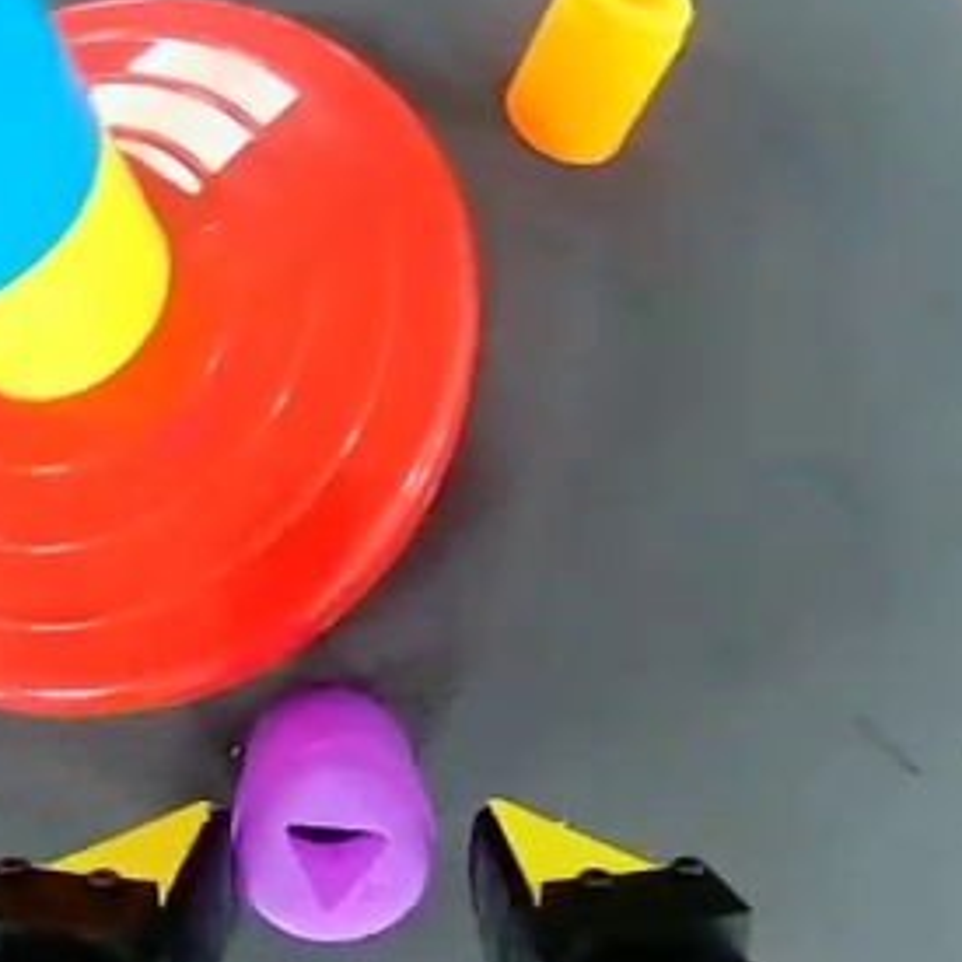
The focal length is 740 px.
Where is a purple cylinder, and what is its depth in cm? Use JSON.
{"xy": [330, 823], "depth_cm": 10.2}
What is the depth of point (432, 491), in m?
0.145
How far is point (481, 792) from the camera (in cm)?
15.7
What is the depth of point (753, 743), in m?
0.162
